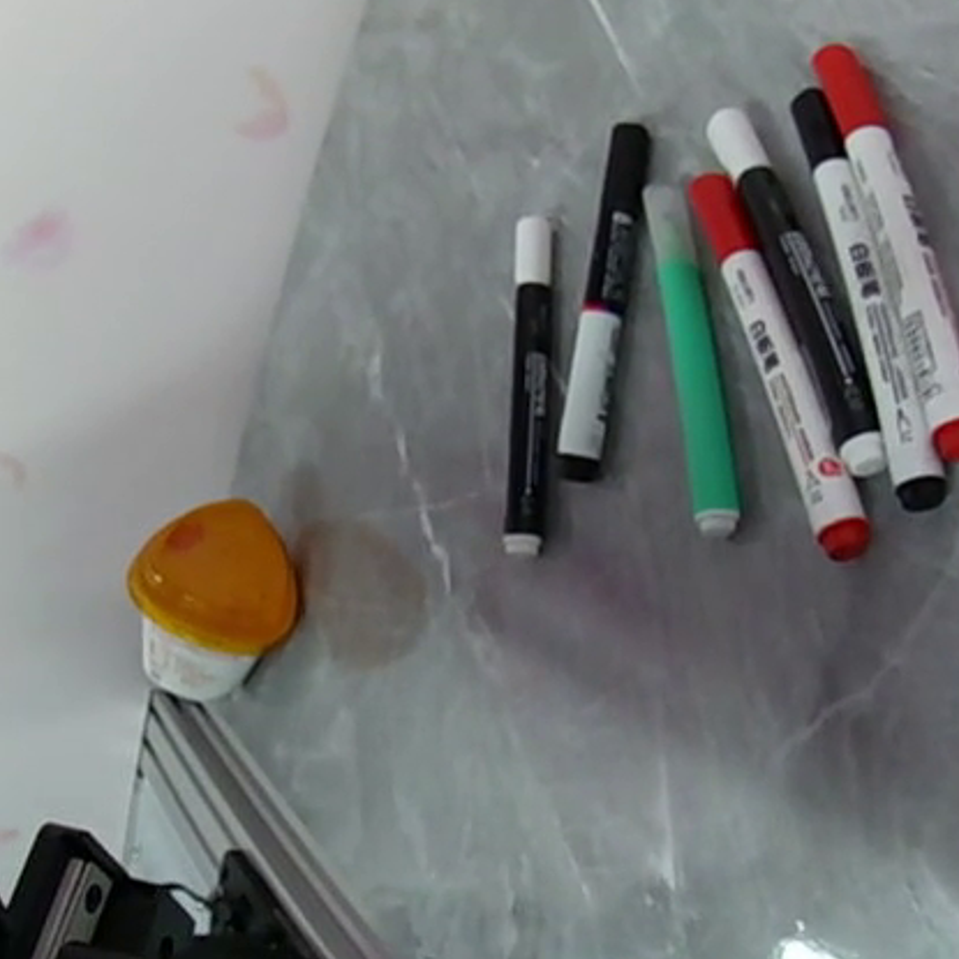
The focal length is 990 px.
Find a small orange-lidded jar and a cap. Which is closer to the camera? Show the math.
Small orange-lidded jar: pixel (213, 595), depth: about 53.0 cm
Cap: pixel (715, 199), depth: about 30.3 cm
Depths: 30.3 < 53.0
Closer to the camera: cap
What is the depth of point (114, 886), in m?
0.184
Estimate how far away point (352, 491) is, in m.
0.526
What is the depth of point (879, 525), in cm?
25.8
